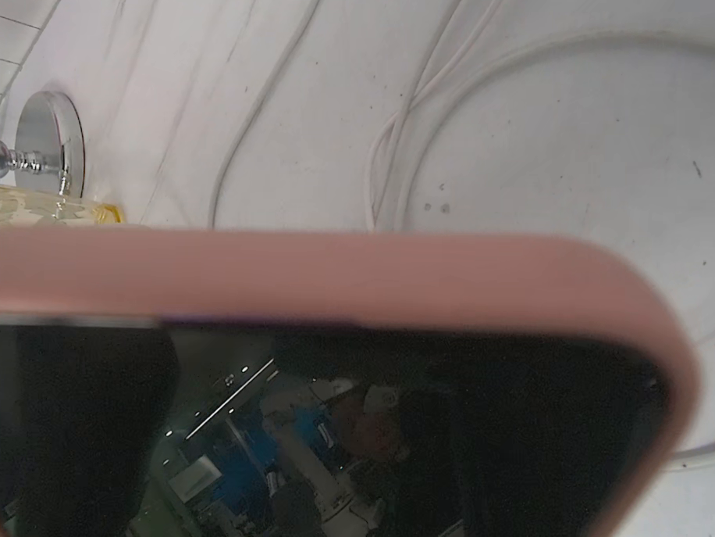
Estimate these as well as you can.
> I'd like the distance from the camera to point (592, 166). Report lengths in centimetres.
24.8 centimetres.
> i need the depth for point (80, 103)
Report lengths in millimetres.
537 millimetres.
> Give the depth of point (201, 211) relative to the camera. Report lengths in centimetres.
41.3 centimetres.
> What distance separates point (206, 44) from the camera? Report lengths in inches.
16.0 inches.
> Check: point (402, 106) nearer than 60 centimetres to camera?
Yep.
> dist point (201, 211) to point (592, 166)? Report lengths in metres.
0.280 metres.
